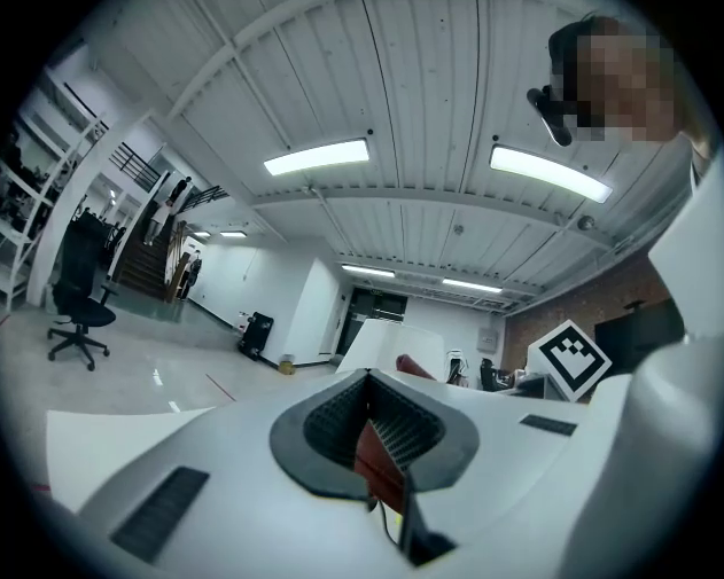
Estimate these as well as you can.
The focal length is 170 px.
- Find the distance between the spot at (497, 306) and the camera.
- 3.93 meters.
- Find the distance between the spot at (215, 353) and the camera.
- 2.31 meters.
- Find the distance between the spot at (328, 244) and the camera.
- 3.78 meters.
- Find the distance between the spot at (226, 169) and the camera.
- 2.02 meters.
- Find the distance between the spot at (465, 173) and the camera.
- 1.43 meters.
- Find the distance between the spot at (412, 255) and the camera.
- 3.34 meters.
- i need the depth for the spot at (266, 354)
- 2.97 meters.
